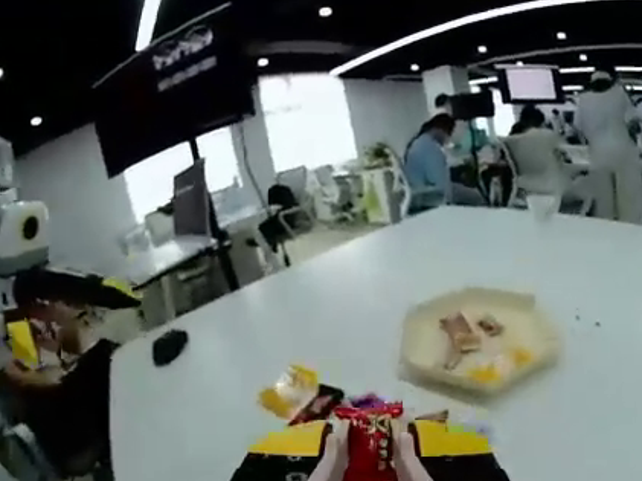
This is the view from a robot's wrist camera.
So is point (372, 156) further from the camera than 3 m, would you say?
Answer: Yes.
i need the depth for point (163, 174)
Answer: 4.13 m.
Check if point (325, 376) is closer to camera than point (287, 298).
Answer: Yes.
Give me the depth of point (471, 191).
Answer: 2.29 m.
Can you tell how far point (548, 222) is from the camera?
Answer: 0.75 m.
